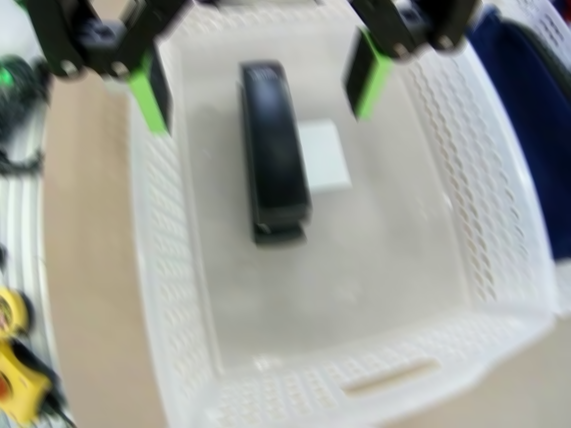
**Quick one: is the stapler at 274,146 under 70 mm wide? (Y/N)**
Y

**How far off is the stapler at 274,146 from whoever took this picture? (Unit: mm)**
About 179 mm.

